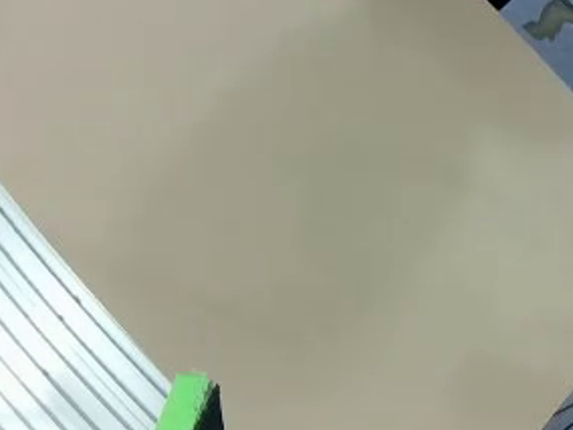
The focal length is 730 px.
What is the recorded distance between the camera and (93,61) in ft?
2.603

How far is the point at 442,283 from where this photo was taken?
0.797 meters

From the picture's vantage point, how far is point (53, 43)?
79.1 centimetres

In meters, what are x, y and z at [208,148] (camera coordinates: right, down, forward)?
(-0.085, -0.072, 0.792)

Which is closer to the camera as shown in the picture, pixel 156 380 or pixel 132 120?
pixel 132 120

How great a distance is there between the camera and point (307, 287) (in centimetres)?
77.5

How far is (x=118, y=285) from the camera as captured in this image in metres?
0.745

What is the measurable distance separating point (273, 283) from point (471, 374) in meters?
0.240

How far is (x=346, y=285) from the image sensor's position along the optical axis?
781 mm

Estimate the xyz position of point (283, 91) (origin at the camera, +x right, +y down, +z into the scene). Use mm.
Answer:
(-5, -138, 818)

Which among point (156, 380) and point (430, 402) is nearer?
point (430, 402)

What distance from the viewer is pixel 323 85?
82.7 centimetres

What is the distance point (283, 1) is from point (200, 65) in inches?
5.09

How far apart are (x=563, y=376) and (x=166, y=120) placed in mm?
537

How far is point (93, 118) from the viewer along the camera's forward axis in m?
0.780

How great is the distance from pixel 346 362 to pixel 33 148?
1.330 ft

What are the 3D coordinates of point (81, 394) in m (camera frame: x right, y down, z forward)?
(-0.251, 0.214, 0.847)

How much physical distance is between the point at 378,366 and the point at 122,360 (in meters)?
0.314

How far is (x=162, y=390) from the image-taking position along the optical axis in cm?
86.3

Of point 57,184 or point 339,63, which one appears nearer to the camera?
point 57,184

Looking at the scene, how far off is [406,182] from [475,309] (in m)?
0.163
